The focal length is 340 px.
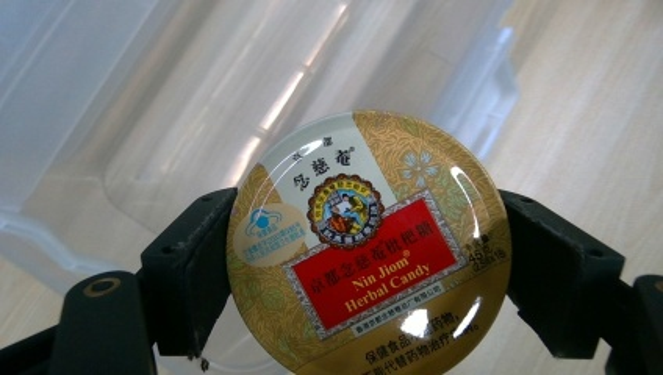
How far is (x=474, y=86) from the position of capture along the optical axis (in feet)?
0.79

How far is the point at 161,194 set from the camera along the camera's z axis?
243mm

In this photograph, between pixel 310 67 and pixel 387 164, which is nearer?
pixel 387 164

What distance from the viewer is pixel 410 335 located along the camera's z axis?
7.8cm

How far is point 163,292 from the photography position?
67 mm

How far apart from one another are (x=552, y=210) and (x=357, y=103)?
0.502 ft

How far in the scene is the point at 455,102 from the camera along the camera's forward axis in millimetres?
239

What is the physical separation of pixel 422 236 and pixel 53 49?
316 millimetres

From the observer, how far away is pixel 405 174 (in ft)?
0.26

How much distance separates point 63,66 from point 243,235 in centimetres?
27.3

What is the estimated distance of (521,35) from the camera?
241mm

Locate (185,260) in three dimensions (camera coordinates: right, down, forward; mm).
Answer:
(-29, 14, 67)

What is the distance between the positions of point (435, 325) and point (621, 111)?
250 mm

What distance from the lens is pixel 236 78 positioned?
0.25 meters

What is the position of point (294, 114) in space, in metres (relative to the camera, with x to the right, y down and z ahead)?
(-0.027, -0.052, 0.244)

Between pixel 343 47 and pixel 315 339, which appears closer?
pixel 315 339

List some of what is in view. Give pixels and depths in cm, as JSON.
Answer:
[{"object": "tin", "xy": [368, 241], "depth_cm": 7.8}, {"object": "bin", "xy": [194, 94], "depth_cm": 24.9}]
